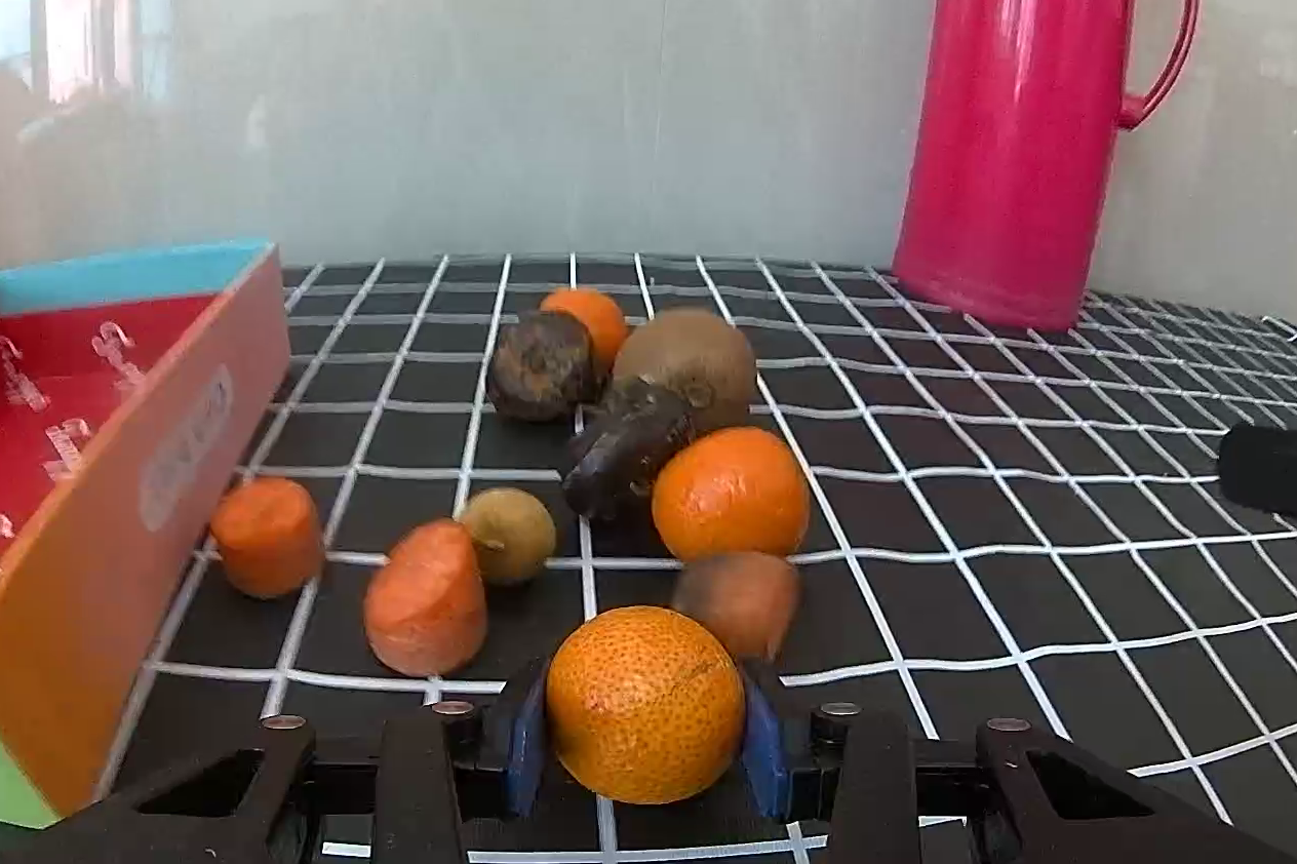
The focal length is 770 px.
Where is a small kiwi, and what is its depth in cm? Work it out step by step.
Pixel: (512, 529)
Edges: (493, 490), (530, 579)
Size in the image = √((530 - 493)² + (579 - 490)²) = 96 px
Real size ≈ 2.5 cm
Distance = focal length × real size / size in the image = 770 × 2.5 / 96 = 20.1 cm
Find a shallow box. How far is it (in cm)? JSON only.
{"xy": [28, 465], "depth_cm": 22.5}
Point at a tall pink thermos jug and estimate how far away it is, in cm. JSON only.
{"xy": [1025, 104], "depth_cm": 36.0}
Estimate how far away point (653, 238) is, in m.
0.49
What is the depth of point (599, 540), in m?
0.22
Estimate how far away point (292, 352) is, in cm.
32.1
